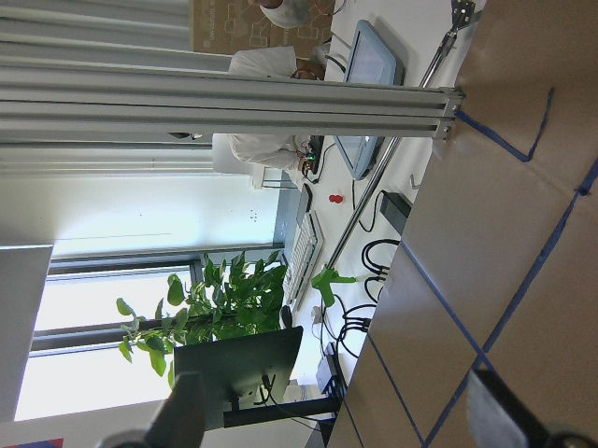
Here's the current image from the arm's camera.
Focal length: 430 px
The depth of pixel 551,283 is 0.455 m.
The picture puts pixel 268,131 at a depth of 0.518 m.
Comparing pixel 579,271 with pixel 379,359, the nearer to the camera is pixel 579,271.
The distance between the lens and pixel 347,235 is 0.947 m.
